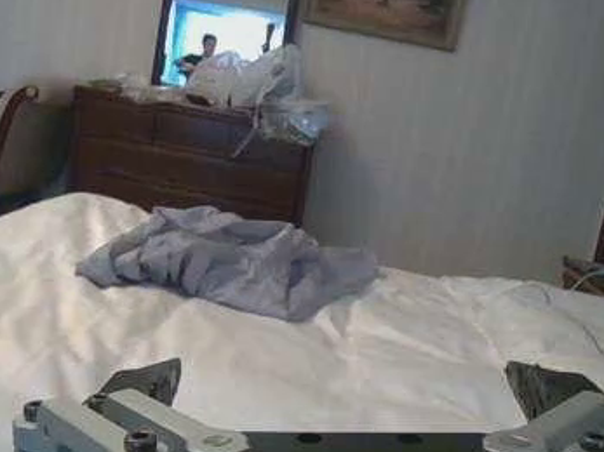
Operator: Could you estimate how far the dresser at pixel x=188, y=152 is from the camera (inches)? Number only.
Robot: 126.4
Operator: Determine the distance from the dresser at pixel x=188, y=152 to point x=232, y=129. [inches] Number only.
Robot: 9.2
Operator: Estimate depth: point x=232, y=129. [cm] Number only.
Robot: 317.7
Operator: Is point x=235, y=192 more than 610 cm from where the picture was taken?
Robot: nope
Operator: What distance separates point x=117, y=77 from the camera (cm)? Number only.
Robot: 352.7
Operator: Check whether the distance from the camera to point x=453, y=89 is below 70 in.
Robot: nope
